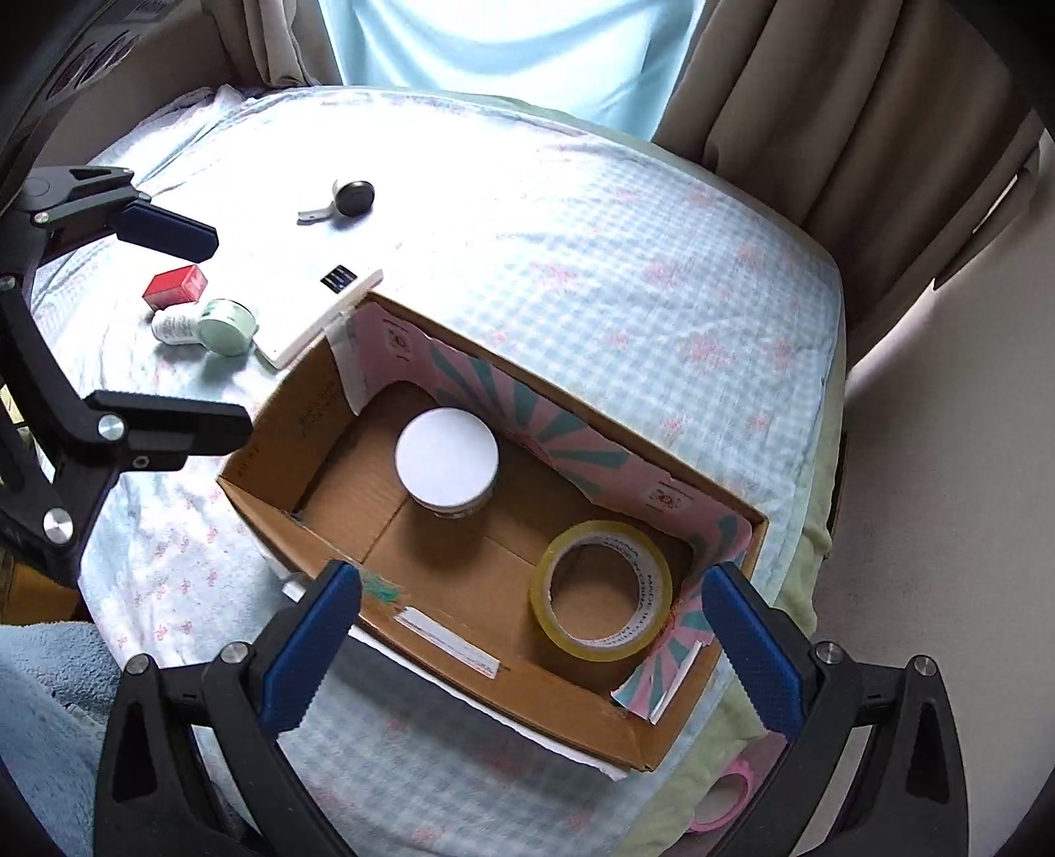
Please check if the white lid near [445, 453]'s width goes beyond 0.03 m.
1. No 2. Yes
2
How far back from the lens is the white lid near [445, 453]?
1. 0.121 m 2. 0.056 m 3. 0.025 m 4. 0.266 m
4
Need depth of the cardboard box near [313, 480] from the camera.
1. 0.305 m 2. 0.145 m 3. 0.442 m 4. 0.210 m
1
